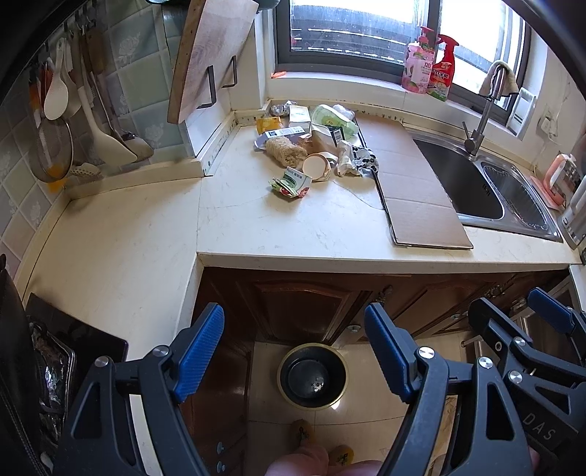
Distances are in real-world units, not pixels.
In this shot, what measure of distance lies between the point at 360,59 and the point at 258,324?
96.3 cm

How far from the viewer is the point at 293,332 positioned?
0.69 m

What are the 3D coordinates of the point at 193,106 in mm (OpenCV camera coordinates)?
(-162, -234, 295)

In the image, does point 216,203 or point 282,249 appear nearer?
point 282,249

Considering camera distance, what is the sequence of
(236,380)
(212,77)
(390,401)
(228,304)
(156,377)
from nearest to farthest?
(156,377)
(212,77)
(228,304)
(236,380)
(390,401)

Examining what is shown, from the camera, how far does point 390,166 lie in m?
0.42

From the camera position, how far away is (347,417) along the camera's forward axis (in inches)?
28.73

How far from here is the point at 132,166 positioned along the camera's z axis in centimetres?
38.0

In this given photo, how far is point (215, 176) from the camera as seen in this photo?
0.41 meters

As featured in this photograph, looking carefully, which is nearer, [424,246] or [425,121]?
[424,246]

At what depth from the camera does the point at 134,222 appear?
350mm

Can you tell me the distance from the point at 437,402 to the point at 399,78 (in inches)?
35.39

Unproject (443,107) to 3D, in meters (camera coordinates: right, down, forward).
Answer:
(0.522, -0.485, 0.530)

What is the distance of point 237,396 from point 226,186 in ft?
2.00

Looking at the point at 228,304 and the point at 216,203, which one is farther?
the point at 228,304

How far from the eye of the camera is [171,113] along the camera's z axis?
0.832 feet

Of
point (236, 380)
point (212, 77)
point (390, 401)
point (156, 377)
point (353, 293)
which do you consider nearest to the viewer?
point (156, 377)

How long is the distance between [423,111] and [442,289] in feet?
1.91

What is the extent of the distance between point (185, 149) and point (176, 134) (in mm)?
39

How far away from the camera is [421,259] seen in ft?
0.98

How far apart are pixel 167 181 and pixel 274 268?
305 millimetres

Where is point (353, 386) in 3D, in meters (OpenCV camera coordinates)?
(0.265, 0.589, 0.811)

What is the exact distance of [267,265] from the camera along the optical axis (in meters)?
0.32
